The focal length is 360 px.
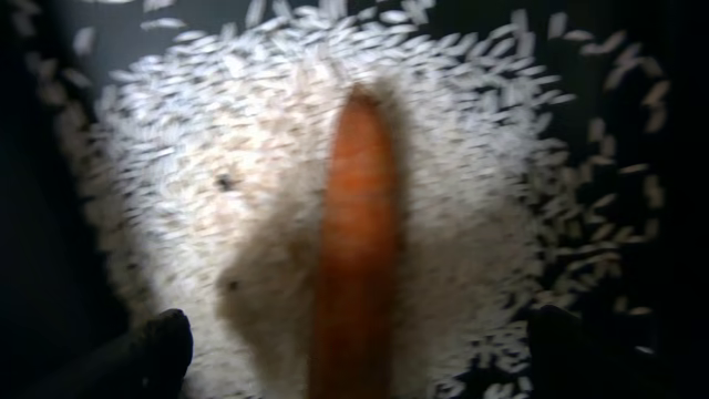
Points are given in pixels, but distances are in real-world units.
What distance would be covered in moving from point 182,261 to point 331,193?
5.3 centimetres

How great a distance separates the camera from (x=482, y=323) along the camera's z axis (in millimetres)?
115

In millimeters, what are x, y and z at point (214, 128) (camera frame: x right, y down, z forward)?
(-39, -19, 97)

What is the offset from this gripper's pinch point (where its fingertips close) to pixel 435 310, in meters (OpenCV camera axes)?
(0.026, 0.001, 0.018)

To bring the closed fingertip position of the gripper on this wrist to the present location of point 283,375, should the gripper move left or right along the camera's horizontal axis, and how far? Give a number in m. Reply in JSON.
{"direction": "left", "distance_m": 0.024}

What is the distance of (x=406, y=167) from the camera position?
3.96 inches

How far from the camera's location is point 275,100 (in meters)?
0.095

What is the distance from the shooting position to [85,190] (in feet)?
0.331

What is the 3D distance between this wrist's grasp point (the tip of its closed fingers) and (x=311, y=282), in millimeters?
21

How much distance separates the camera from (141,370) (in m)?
0.077

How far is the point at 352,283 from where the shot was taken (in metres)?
0.089

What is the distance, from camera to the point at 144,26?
0.295 ft

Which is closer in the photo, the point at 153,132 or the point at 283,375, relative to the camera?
the point at 153,132

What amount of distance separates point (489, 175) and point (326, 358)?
2.64 inches

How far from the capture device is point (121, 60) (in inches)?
3.62

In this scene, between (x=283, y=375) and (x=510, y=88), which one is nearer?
(x=510, y=88)

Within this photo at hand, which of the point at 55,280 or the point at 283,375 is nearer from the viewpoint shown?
the point at 55,280

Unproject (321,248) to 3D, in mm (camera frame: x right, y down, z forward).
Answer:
(-9, 13, 94)

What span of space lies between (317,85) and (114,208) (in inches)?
2.68

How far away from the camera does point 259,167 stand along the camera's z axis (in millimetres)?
100

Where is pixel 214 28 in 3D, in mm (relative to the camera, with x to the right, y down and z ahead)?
(-36, -43, 90)

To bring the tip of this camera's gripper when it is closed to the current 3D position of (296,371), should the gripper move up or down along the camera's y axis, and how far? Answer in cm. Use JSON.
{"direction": "down", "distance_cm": 2.3}

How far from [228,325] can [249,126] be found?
0.206 ft

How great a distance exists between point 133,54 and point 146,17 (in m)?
0.010
